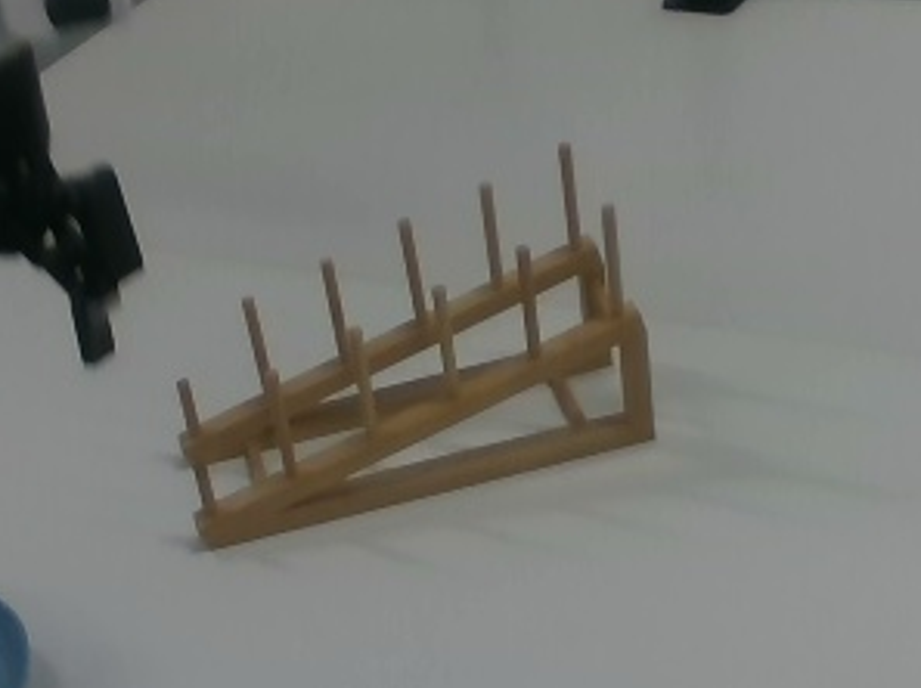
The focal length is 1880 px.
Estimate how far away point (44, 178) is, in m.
0.942
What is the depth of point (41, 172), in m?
0.936
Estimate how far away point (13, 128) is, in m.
0.917
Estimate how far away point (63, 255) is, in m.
0.947
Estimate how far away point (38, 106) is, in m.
0.933
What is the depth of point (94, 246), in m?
0.929
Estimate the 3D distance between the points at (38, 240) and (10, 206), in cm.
2.4
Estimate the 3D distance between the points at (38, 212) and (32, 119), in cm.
4.6
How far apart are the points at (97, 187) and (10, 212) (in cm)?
4.9
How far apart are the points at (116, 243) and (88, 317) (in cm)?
4.1
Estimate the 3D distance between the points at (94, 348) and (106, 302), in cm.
2.5
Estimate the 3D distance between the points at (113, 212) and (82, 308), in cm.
5.3
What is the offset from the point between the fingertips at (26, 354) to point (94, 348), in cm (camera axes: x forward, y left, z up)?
-3.0, -4.2, 0.3
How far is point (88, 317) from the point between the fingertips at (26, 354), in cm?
5.8
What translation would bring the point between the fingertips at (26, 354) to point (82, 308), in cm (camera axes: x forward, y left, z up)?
-4.1, -3.7, 2.3
